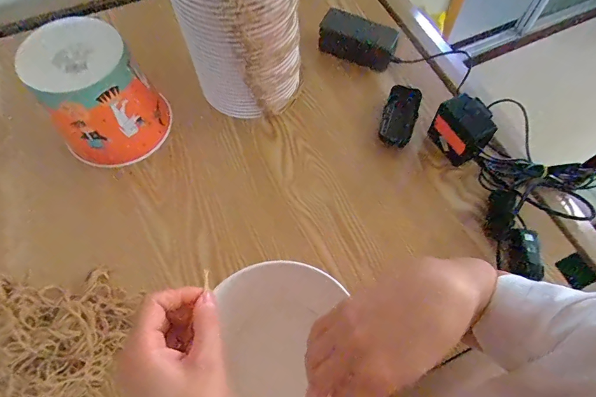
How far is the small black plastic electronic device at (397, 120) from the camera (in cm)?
58.2
